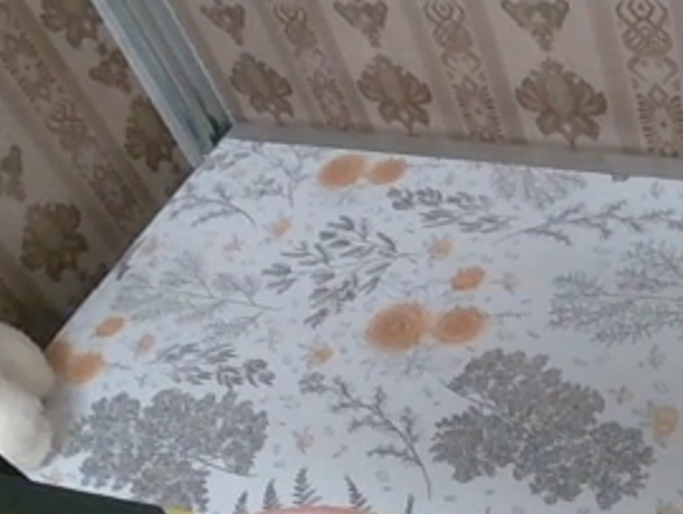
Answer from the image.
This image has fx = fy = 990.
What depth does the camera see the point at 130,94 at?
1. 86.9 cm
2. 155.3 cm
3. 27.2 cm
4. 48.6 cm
1

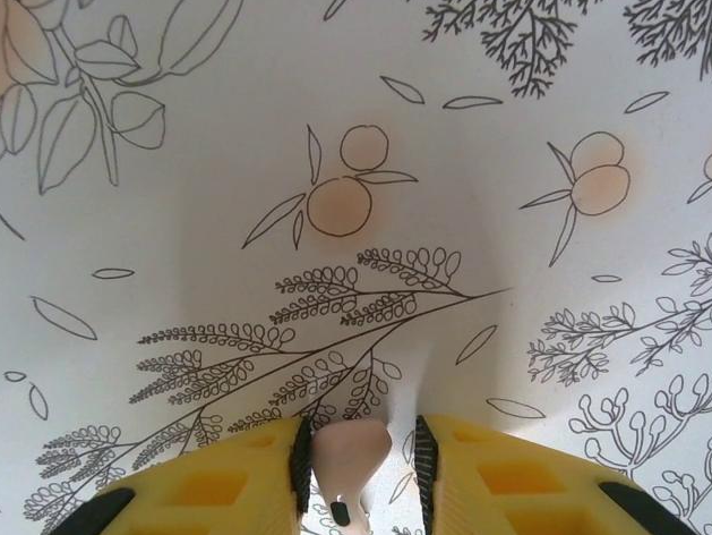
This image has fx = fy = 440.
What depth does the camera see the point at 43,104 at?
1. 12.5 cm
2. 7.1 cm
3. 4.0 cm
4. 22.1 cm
2

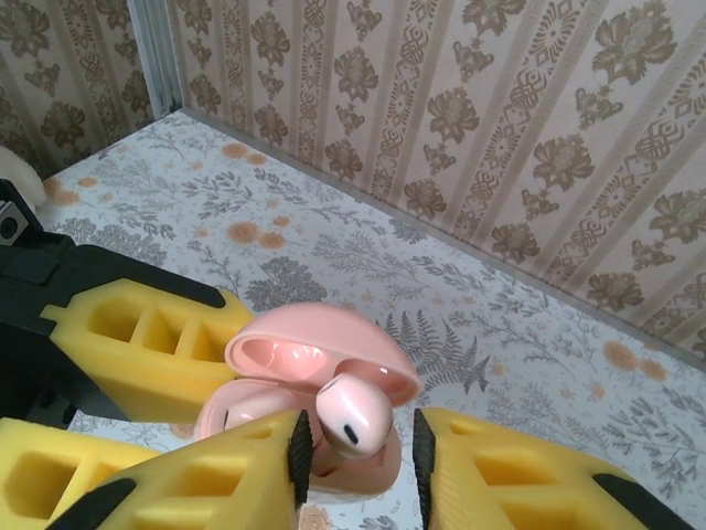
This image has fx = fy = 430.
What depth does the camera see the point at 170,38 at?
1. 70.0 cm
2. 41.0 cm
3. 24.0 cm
1

